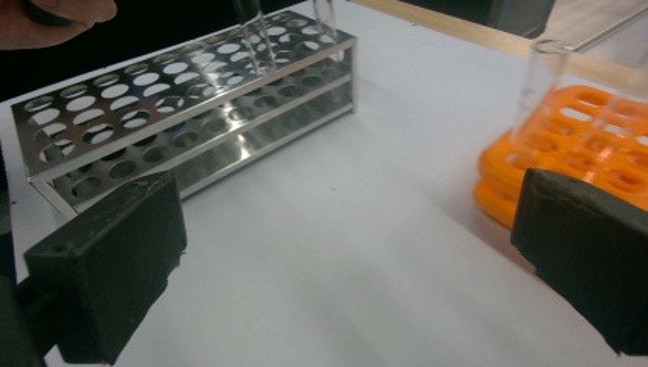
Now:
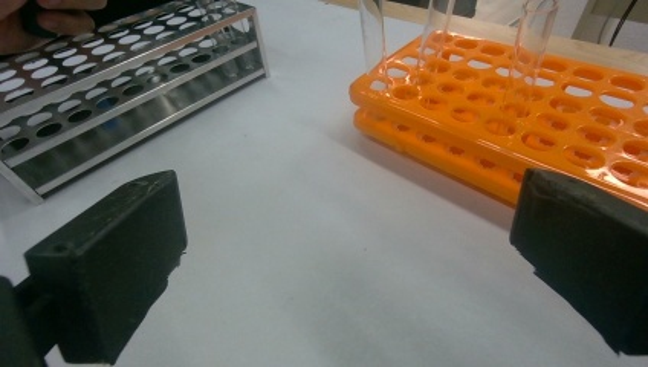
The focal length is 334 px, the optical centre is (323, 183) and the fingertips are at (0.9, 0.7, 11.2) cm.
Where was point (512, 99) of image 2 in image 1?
out of view
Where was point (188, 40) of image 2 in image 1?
[279, 75]
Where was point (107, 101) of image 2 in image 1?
[184, 138]
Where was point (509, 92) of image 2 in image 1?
out of view
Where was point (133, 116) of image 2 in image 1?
[209, 156]
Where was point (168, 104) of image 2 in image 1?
[246, 142]
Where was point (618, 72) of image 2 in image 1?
out of view
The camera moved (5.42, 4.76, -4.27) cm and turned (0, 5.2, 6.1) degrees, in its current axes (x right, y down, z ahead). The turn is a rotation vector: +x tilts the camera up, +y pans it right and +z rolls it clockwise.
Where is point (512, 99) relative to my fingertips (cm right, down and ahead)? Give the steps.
In image 1: out of view, so can't triangulate
Estimated depth ≈ 20.5 cm
Right of the camera = (x - centre x) * depth / focal length = (512 - 323) * 20.5 / 334 = 11.6 cm
Down from the camera = (y - centre y) * depth / focal length = (99 - 183) * 20.5 / 334 = -5.2 cm
From the fingertips = (right, down, depth) - fingertips = (11.6, -5.2, 20.5) - (0.9, 0.7, 11.2) = (10.7, -5.9, 9.3) cm
Would the fingertips close on that exact spot? no
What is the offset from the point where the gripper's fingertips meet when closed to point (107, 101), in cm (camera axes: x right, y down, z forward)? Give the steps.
In image 1: (184, 138)
Lens distortion: small
Corrected for the turn = (184, 138) rotated by (0, -5.2, -6.1) degrees = (143, 153)
Shift in y = 153 - 101 = 52 px
Pixels from centre = 153 - 183 = -30 px
Depth = (focal length * move down - pixels from centre * move ahead) / shift = (334 * 4.76 - (-30) * (-4.27)) / 52 = (1589.84 - 128.1) / 52 = 1461.74 / 52 = 28.1 cm
Right of the camera ≈ -18.4 cm
Down from the camera ≈ -6.9 cm
From the fingertips = (right, down, depth) - fingertips = (-18.4, -6.9, 28.1) - (0.9, 0.7, 11.2) = (-19.3, -7.6, 16.9) cm
Would the fingertips close on that exact spot? no
